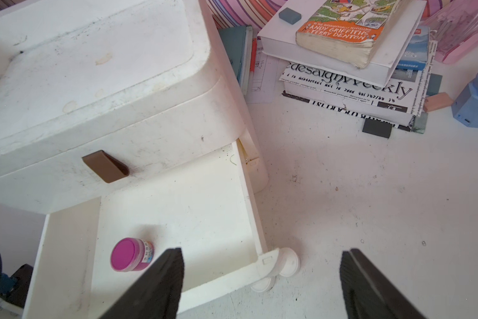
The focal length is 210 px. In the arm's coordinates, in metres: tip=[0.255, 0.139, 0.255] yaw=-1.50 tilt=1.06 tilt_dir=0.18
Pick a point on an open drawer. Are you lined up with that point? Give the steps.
Open drawer: pixel (251, 200)
Going straight down, the gripper lands at: (302, 283)
Offset right in the picture ≈ -0.040 m
Offset up in the picture ≈ 0.066 m
Picture right, in the arm's axes = (cos(yaw), sin(yaw)) = (cos(-1.50), sin(-1.50)) = (0.071, -0.997)
Picture up, in the arm's axes = (-sin(yaw), cos(yaw)) = (0.997, 0.071)
Move = offset right × picture right + offset up × picture up = -0.040 × (0.071, -0.997) + 0.066 × (0.997, 0.071) = (0.063, 0.045) m
New position = tip + move = (0.255, 0.139) + (0.063, 0.045) = (0.318, 0.184) m
Length of the move = √(0.063² + 0.045²) = 0.077 m
Lined up (within 0.02 m)? 0.077 ≥ 0.02, so no
